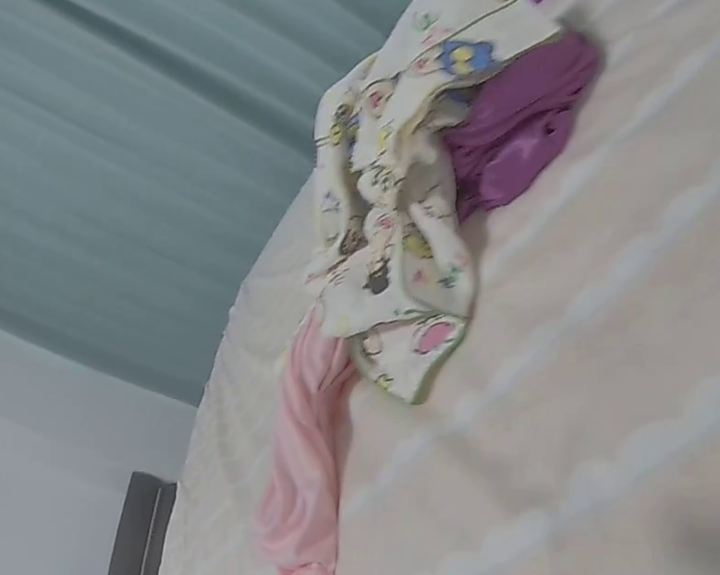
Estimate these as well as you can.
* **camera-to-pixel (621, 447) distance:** 14 centimeters
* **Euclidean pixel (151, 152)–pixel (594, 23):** 177 centimeters
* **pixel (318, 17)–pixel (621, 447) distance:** 160 centimeters
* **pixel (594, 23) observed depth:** 31 centimeters
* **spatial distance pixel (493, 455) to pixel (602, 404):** 6 centimeters
